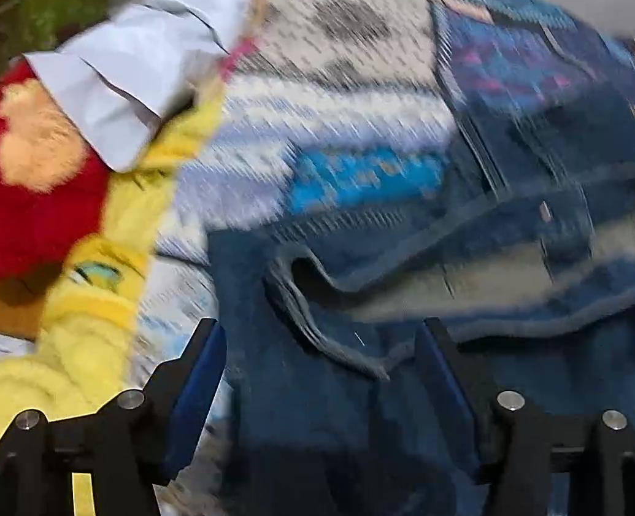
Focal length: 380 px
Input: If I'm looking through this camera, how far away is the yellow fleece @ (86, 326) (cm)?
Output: About 19.8 centimeters
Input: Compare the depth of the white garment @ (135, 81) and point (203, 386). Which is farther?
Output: The white garment @ (135, 81)
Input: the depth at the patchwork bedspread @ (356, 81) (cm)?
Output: About 36.5 centimeters
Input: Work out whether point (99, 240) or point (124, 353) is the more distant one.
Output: Point (99, 240)
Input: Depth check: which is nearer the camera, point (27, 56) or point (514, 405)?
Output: Point (514, 405)
